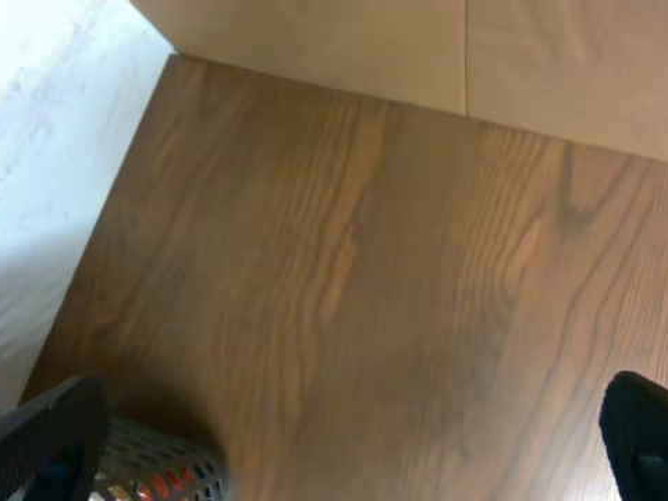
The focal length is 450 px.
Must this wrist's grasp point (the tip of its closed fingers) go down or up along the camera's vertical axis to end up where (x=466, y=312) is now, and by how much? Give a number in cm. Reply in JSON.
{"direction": "down", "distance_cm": 3.0}

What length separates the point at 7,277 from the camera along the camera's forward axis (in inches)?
20.71

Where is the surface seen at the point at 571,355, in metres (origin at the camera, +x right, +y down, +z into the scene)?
(0.233, 0.103, 0.430)

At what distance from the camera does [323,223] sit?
527 mm

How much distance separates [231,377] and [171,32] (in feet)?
1.427

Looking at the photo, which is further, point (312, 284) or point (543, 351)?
point (312, 284)

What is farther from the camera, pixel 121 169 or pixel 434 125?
pixel 121 169

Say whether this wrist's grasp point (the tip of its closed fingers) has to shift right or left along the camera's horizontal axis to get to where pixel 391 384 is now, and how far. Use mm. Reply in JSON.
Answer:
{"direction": "right", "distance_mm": 56}

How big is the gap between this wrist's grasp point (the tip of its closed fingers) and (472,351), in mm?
392

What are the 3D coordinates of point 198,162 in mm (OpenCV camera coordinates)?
(-173, -114, 590)

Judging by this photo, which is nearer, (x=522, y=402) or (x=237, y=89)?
(x=522, y=402)

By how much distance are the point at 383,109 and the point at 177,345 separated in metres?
0.373

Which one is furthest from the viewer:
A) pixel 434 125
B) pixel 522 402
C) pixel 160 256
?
pixel 160 256

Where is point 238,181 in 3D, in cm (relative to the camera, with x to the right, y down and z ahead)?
(-11.7, -8.6, 56.8)

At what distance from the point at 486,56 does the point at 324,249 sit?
259 millimetres

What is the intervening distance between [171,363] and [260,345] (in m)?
0.114

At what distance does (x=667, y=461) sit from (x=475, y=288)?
40.7 cm

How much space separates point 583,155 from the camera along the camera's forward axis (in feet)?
1.522

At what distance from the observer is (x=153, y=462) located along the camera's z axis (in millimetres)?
396

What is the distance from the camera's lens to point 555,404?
425 mm

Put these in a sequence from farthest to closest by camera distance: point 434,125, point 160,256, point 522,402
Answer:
1. point 160,256
2. point 434,125
3. point 522,402

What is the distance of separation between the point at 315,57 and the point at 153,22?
23.0cm

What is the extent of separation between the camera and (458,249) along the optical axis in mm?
480

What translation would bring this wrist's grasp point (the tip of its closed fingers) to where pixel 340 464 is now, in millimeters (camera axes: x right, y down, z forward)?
(2, 187, 373)

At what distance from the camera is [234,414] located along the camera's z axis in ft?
1.673

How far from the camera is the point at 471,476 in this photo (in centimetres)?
43.3

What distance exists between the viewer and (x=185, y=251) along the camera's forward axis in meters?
0.569
